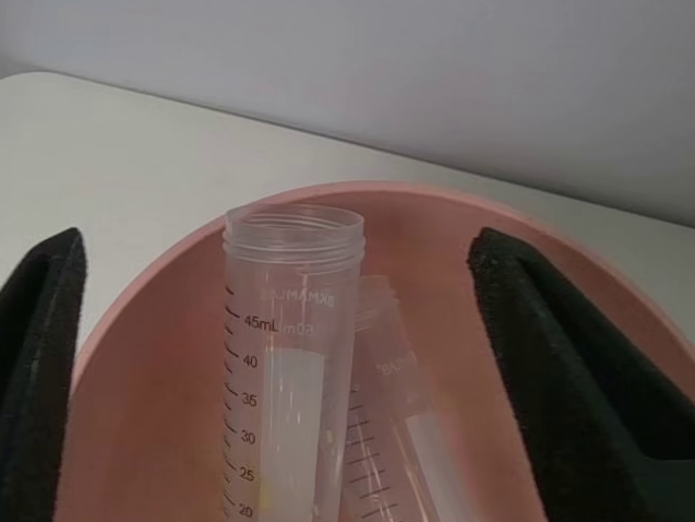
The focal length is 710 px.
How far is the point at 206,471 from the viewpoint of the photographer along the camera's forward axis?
0.647 feet

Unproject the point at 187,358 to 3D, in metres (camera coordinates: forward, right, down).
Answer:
(0.183, -0.043, 0.026)

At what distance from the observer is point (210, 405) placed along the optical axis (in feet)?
0.647

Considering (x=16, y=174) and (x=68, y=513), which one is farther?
(x=16, y=174)

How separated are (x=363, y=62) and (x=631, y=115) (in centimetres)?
8.4

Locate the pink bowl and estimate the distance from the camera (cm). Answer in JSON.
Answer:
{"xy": [144, 410], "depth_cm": 17.3}

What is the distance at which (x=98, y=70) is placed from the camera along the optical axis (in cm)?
25.7

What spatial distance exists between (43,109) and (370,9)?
0.132m

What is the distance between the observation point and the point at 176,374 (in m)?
0.182

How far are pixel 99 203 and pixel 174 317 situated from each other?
0.308ft

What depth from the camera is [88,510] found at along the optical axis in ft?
0.487

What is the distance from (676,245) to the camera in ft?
0.912

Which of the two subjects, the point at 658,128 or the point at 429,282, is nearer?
the point at 429,282

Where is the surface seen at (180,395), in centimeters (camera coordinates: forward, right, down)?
(18.7, -4.6, 3.7)

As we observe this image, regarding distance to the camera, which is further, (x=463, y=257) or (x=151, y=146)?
(x=151, y=146)

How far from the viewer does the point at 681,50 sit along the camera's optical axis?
0.695ft

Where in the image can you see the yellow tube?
(286, 410)

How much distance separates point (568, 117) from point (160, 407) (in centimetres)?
15.9

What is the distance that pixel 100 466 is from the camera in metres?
0.155
